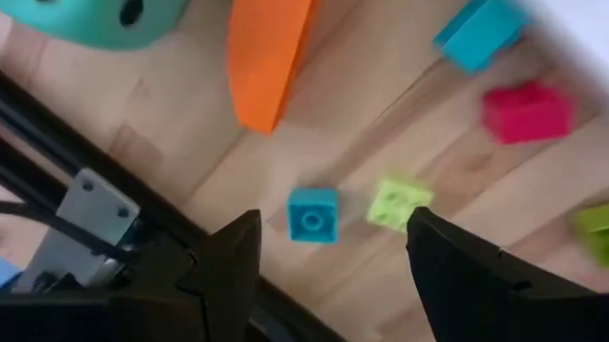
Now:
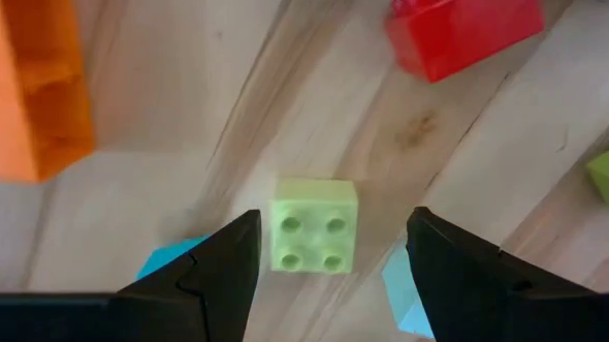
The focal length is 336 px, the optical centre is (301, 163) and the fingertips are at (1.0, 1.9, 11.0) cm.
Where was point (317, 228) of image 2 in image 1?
[405, 203]
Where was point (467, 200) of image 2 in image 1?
[493, 213]
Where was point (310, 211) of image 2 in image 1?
[404, 192]
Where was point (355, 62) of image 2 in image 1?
[455, 115]
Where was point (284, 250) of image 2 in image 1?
[381, 210]
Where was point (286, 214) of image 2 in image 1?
[390, 189]
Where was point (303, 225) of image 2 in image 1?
[398, 199]
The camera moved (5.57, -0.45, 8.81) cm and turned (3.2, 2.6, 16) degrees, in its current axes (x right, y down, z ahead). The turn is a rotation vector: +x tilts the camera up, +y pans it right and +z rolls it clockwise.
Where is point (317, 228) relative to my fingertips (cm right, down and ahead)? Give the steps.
Match in image 1: (405, 203)
Lens distortion: small
Without the rotation = (405, 203) rotated by (-3.2, -2.6, -16) degrees = (399, 193)
Disparity in x = 399 - 317 = 82 px
Pixels from centre = 399 - 301 = 98 px
Depth = (focal length * move right - pixels from centre * move ahead) / disparity = (336 * 5.57 - 98 * 8.81) / 82 = (1871.52 - 863.38) / 82 = 1008.14 / 82 = 12.3 cm
Right of the camera = (x - centre x) * depth / focal length = (317 - 301) * 12.3 / 336 = 0.6 cm
Down from the camera = (y - centre y) * depth / focal length = (228 - 163) * 12.3 / 336 = 2.4 cm
Offset = (right, down, depth) - fingertips = (0.6, 2.4, 12.3) - (1.0, 1.9, 11.0) = (-0.4, 0.5, 1.3) cm
Would the fingertips close on that exact spot? maybe
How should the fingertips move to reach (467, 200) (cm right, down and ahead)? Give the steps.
Match in image 1: (493, 213)
Lens distortion: small
Without the rotation = (493, 213) rotated by (-3.2, -2.6, -16) degrees = (483, 179)
Disparity in y = 179 - 200 = -21 px
Pixels from centre = 179 - 163 = 16 px
Depth = (focal length * move down - pixels from centre * move ahead) / disparity = (336 * (-0.45) - 16 * 8.81) / (-21) = (-151.2 - 140.96) / (-21) = -292.16 / (-21) = 13.9 cm
Right of the camera = (x - centre x) * depth / focal length = (467 - 301) * 13.9 / 336 = 6.9 cm
Down from the camera = (y - centre y) * depth / focal length = (200 - 163) * 13.9 / 336 = 1.5 cm
Offset = (right, down, depth) - fingertips = (6.9, 1.5, 13.9) - (1.0, 1.9, 11.0) = (5.9, -0.4, 2.9) cm
Would the fingertips close on that exact spot? no
